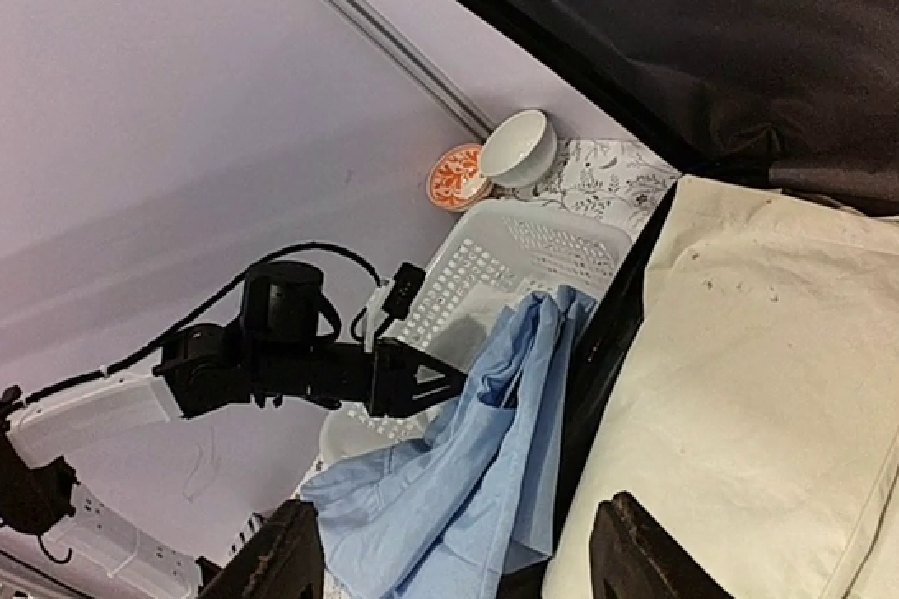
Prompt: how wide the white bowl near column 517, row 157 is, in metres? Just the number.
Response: 0.111

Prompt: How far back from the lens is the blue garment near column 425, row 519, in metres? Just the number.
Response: 0.370

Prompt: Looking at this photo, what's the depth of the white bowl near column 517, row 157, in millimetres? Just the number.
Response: 748

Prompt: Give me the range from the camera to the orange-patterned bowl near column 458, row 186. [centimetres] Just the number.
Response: 87.7

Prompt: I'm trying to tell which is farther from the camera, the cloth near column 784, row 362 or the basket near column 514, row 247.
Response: basket

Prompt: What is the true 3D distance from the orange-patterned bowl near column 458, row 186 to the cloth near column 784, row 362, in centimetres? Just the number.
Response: 64.6

